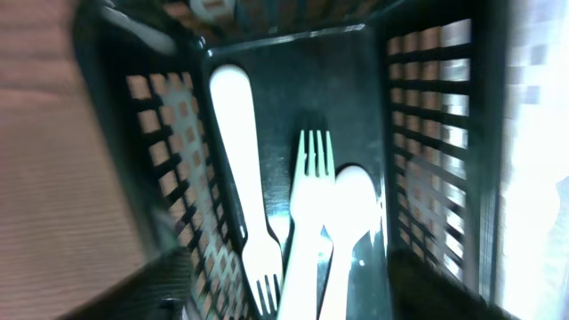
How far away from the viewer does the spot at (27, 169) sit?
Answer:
The depth is 0.180 meters.
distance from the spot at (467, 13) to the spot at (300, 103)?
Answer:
0.090 meters or so.
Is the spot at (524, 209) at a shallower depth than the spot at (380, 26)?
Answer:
no
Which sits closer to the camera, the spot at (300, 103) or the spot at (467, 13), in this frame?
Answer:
Closer: the spot at (467, 13)
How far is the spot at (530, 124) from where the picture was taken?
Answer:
Estimated at 0.177 meters.
